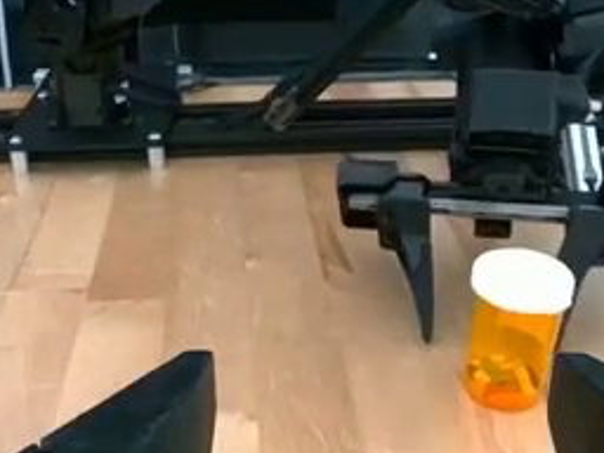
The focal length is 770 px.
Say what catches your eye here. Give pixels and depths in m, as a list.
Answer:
- bottle (517, 324): 0.342 m

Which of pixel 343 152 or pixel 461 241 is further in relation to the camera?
pixel 343 152

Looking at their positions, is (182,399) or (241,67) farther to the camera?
(241,67)

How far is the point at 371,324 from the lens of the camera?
0.42m

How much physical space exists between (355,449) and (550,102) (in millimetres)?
205

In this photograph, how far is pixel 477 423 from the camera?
35.6cm

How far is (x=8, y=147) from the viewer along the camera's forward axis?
1.953 feet

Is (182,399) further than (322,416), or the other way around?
(322,416)

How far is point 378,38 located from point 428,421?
0.33m

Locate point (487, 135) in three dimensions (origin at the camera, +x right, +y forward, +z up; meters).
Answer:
(0.100, 0.418, 0.049)

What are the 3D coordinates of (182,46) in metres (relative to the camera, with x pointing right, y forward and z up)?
(-0.150, 0.963, 0.225)

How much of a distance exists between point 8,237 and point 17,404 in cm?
17.1

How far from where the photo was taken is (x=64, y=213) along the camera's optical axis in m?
0.53

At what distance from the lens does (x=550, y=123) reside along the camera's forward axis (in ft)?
1.31

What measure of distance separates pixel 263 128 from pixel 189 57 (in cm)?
38.9

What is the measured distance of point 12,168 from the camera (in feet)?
1.94

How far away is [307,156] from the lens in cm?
62.2

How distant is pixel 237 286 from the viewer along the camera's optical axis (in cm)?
45.3
